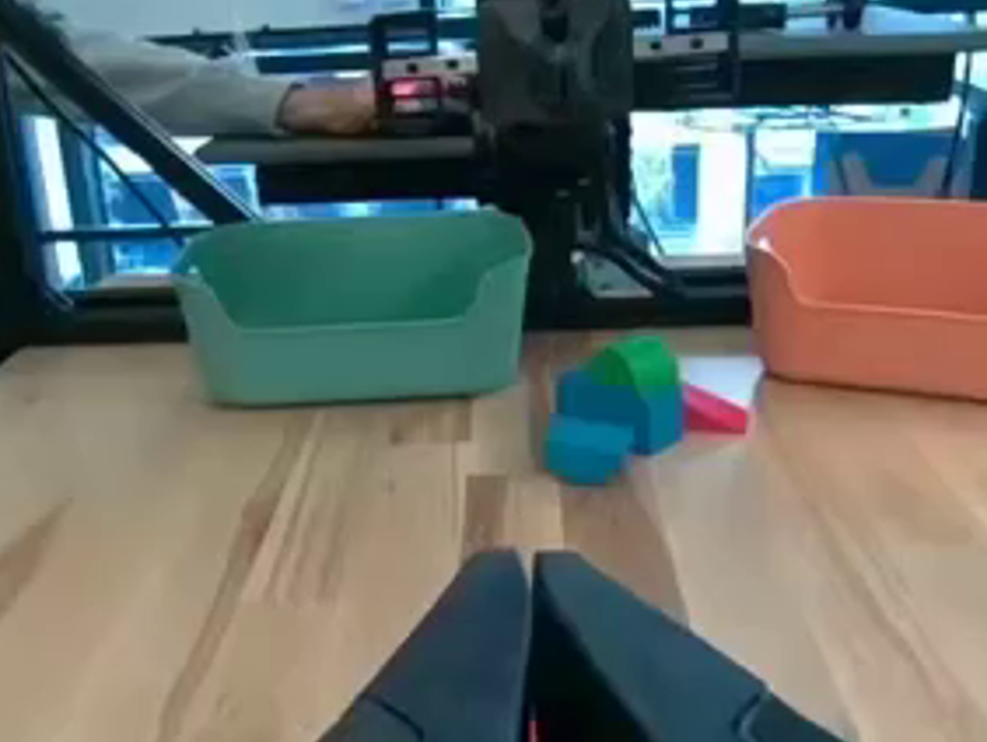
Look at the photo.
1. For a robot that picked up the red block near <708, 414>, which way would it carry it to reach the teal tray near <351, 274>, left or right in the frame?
Left
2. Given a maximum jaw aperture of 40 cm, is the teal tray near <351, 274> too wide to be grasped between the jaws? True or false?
False
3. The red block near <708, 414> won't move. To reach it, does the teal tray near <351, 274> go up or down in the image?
Down
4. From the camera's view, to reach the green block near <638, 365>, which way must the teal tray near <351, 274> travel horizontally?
Right
